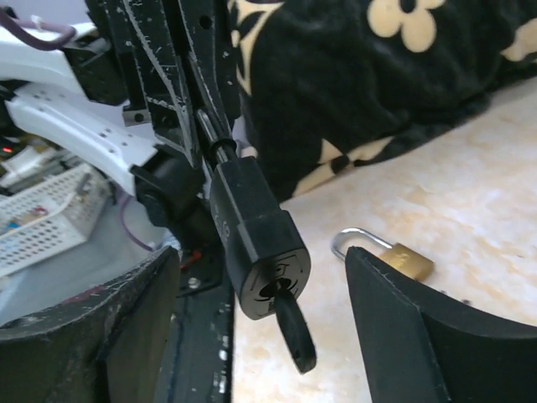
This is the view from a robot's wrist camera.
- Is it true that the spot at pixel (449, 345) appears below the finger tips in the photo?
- Yes.
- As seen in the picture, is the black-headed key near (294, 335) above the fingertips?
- No.
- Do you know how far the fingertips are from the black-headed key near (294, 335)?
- That's about 38mm.
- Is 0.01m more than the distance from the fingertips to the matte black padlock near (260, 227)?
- no
